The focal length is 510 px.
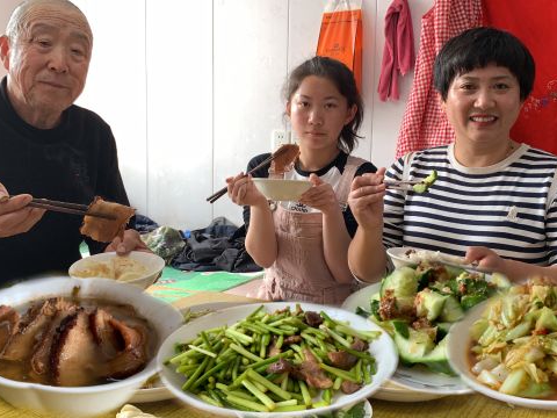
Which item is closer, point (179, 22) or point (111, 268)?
point (111, 268)

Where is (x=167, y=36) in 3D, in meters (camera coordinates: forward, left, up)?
(3.64, 0.79, 1.23)

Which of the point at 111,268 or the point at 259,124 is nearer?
the point at 111,268

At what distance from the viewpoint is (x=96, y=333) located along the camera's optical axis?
0.45 m

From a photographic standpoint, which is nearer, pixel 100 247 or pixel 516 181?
pixel 100 247

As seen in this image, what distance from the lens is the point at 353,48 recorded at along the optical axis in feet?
9.17

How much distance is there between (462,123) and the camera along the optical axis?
1.17 meters

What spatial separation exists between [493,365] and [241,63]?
10.1 ft

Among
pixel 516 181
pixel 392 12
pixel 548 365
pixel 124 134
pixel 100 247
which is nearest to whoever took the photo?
pixel 548 365

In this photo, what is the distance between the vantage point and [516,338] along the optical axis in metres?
0.54

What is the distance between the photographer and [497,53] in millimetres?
1134

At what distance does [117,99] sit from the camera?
392 cm

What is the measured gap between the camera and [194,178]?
3674mm

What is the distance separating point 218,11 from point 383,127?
1.42 meters

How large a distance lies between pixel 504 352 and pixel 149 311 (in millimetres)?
358

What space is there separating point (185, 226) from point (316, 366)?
324 centimetres

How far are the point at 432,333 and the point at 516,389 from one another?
12cm

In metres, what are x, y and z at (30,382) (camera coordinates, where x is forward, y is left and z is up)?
(0.39, 0.19, -0.13)

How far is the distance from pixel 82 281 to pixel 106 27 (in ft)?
12.2

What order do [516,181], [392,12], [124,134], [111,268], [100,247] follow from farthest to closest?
[124,134], [392,12], [516,181], [100,247], [111,268]

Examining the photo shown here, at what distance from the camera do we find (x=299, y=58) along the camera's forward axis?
3.10 metres

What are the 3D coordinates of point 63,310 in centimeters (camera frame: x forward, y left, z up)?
(47, 20, -9)

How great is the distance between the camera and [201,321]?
1.94 feet
